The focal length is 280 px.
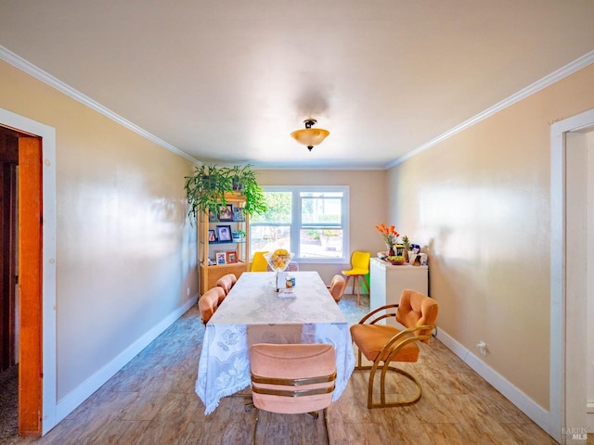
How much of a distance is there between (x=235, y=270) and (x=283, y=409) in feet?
11.0

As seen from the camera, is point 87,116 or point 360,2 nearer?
point 360,2

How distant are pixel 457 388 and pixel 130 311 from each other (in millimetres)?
3225

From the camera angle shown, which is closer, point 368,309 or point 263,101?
point 263,101

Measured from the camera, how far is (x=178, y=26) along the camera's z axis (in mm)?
1424

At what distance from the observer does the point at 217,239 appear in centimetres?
486

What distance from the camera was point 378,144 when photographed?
147 inches

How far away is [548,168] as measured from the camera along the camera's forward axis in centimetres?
198

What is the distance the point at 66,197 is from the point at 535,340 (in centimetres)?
365

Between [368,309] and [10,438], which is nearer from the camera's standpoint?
[10,438]

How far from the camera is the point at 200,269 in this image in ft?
16.3

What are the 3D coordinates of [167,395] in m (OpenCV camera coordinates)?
(-1.08, 1.45, 2.36)

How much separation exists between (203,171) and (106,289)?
2.44 meters

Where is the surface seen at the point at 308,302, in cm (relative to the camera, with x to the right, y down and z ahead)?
(10, 66, 233)

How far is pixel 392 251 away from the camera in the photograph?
3.95m

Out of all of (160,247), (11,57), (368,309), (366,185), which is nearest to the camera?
(11,57)

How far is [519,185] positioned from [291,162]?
11.1 feet

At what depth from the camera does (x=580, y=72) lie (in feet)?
5.76

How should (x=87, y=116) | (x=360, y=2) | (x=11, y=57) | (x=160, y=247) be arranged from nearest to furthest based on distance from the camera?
(x=360, y=2)
(x=11, y=57)
(x=87, y=116)
(x=160, y=247)

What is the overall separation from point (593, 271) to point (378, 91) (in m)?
1.99

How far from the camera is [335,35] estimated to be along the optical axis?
150 centimetres

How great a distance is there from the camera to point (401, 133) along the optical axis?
3281mm

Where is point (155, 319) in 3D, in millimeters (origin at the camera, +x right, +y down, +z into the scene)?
(-1759, 1205, 3502)
